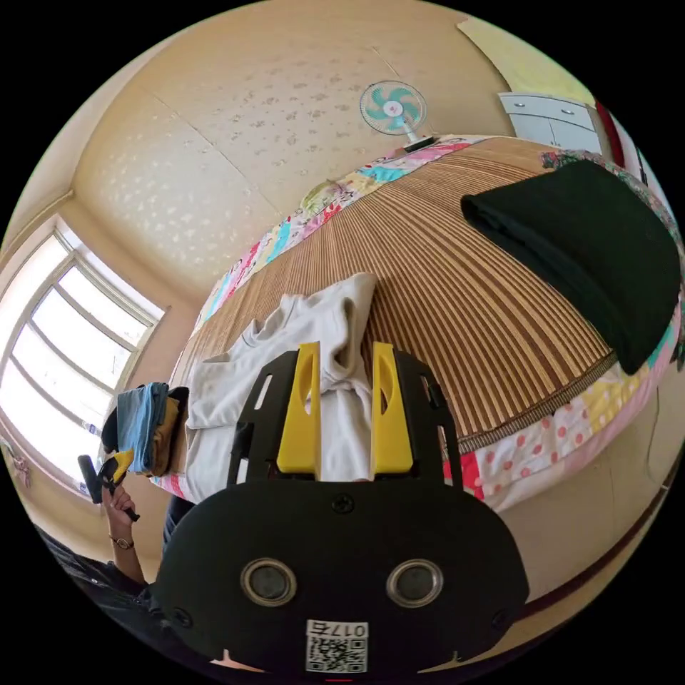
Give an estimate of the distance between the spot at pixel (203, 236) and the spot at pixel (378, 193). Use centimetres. 153.0
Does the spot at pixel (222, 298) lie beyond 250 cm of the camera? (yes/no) No
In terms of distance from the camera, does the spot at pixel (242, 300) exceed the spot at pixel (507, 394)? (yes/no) Yes
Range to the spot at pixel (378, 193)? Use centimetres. 58.4
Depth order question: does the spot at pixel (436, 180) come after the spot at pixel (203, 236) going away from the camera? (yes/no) No
